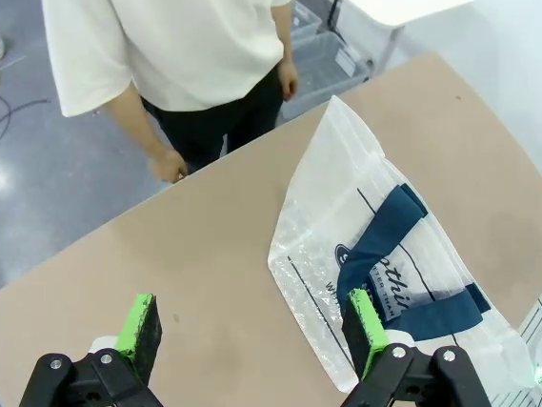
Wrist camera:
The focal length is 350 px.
> Is it more than 10 inches from the camera to the spot at <531, 316>?
yes
> Which is the far one, the spot at <198, 108> or the spot at <529, 135>?
the spot at <529, 135>
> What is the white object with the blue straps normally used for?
Carrying shopping or other items
> Determine whether the shopping bag at <383, 260> is located at a distance greater than 28 inches from the camera.
no
> What distance separates the spot at <529, 135> from the shopping bag at <383, 260> (inches)? A rough figure will do.
56 inches
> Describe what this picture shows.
A robot's two black grippers with green tips are over a tan table, one of them at a white bag with blue handles, while a person in a white top stands on the far side.
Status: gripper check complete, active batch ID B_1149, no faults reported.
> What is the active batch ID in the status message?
B_1149
